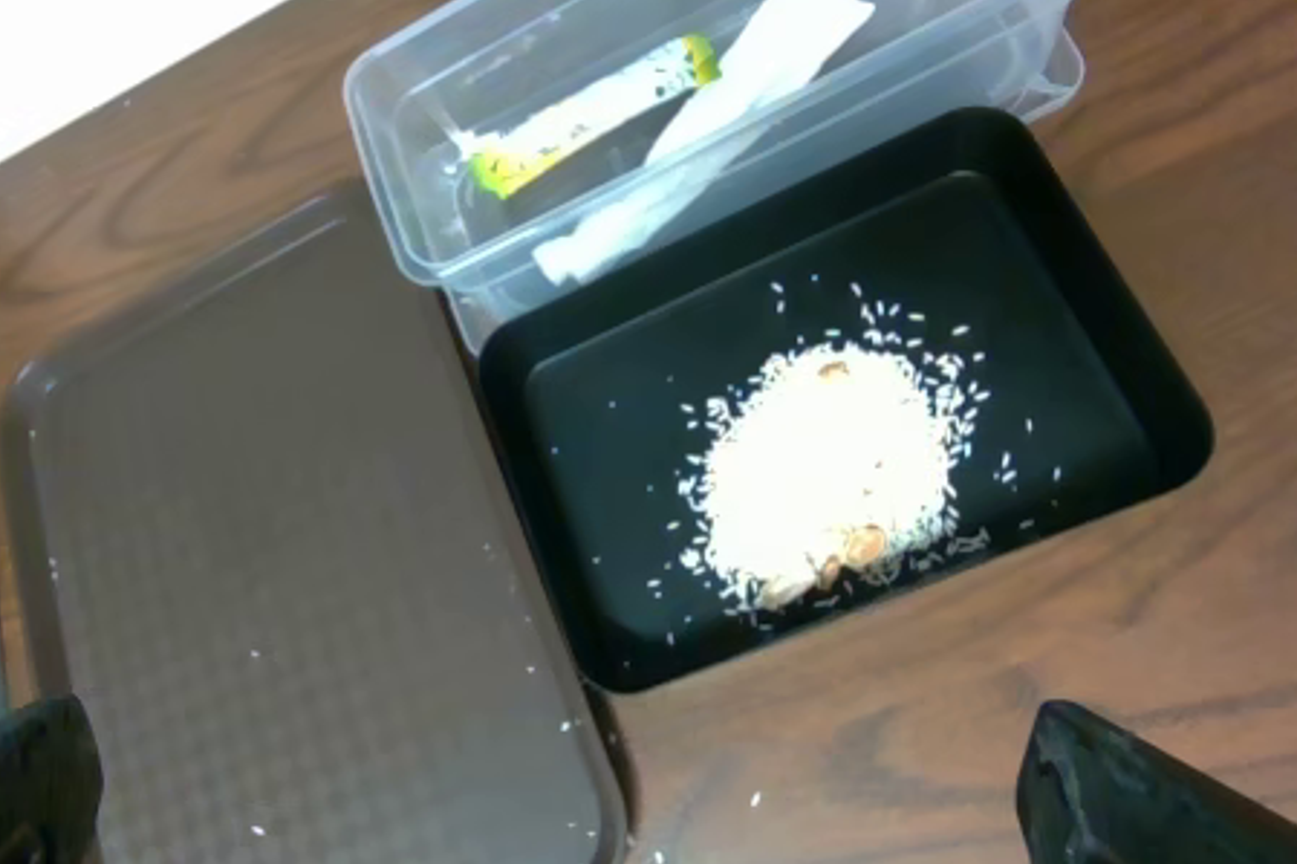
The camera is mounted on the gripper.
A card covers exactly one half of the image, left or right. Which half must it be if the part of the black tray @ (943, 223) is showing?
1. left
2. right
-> 1
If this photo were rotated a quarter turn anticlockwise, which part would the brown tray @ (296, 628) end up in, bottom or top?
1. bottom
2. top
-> 1
